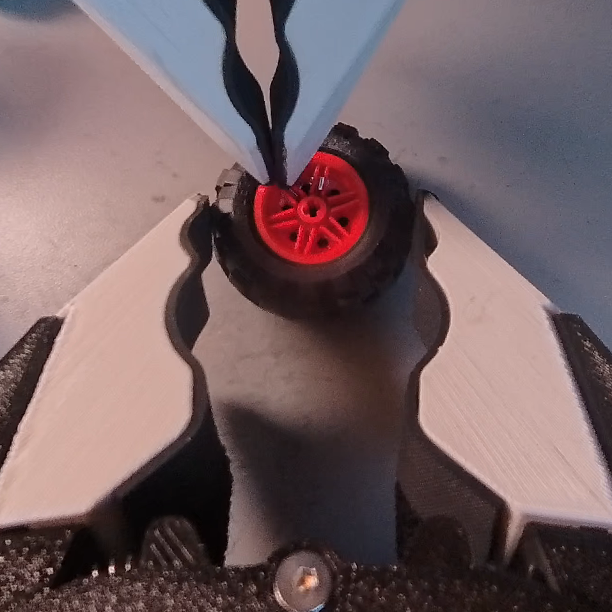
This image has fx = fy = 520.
depth to pixel <134, 465>	7.0cm
depth to pixel <358, 513>	14.4cm
depth to pixel <400, 196>	13.4cm
depth to pixel <301, 11>	8.4cm
pixel <134, 465> distance from pixel <358, 513>	8.9cm
